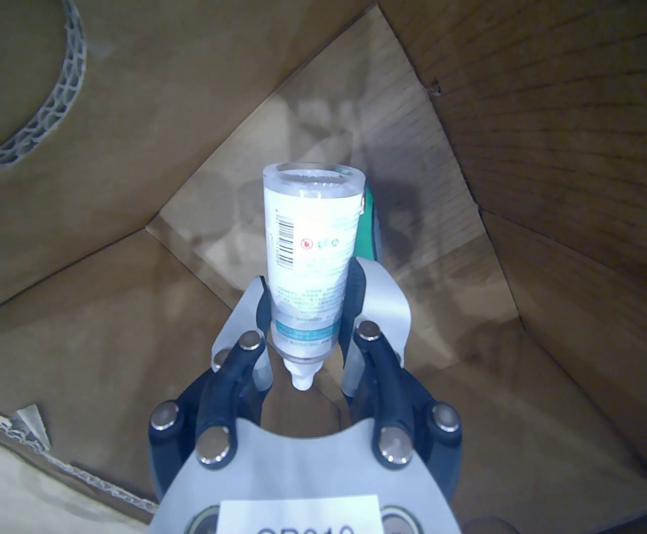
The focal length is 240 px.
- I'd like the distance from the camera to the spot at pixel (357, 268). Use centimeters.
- about 10.9 centimeters
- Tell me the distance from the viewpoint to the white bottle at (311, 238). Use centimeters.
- about 9.0 centimeters
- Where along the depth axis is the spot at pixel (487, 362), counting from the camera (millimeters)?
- about 237 millimeters
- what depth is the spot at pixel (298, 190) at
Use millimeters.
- about 81 millimeters
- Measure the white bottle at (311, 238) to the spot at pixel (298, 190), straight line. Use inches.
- about 0.7 inches
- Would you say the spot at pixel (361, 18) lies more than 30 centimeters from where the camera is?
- no
